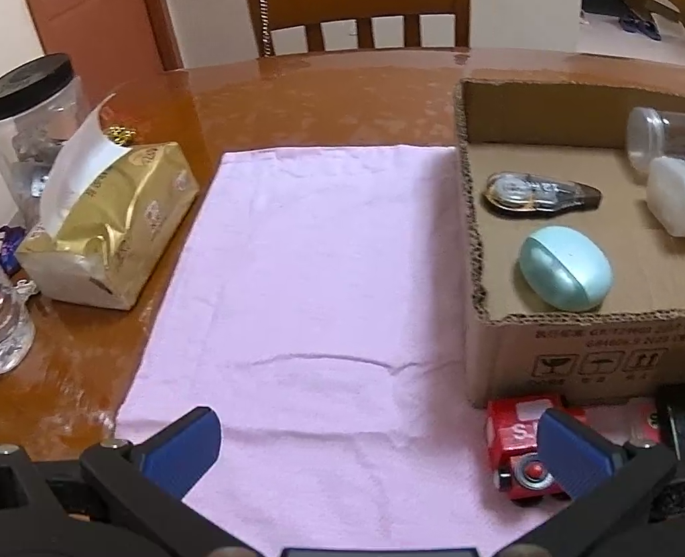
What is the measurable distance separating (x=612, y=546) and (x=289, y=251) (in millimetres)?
309

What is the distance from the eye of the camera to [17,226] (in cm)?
41.5

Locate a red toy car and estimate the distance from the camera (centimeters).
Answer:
(523, 447), 20.5 centimeters

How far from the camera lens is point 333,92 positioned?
51.8 centimetres

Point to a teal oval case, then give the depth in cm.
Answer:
(566,269), 25.7 cm

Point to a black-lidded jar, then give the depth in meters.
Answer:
[25, 125], 0.334 meters

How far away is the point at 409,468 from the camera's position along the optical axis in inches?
9.17

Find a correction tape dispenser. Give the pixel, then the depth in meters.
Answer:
[539,192], 0.324 meters

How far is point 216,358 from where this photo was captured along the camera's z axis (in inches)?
11.58

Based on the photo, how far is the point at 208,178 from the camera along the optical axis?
1.412ft

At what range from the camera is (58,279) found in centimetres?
32.4

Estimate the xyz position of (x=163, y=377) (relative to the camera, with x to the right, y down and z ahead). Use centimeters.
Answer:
(-11.0, 6.0, 28.9)

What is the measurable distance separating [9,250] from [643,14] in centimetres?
396.9

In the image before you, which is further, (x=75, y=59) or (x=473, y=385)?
(x=75, y=59)

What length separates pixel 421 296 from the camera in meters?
0.306

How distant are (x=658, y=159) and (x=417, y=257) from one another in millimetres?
190

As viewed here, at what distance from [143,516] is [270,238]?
0.985 feet

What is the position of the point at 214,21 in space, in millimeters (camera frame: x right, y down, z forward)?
(-581, -1133, 1946)

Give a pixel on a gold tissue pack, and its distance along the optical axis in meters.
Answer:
[112,226], 0.316 meters

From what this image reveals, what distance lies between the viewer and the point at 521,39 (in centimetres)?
187.1

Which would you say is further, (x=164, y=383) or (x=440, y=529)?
(x=164, y=383)

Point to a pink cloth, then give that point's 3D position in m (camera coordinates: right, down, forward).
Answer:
(310, 299), at (-0.020, 0.013, 0.316)
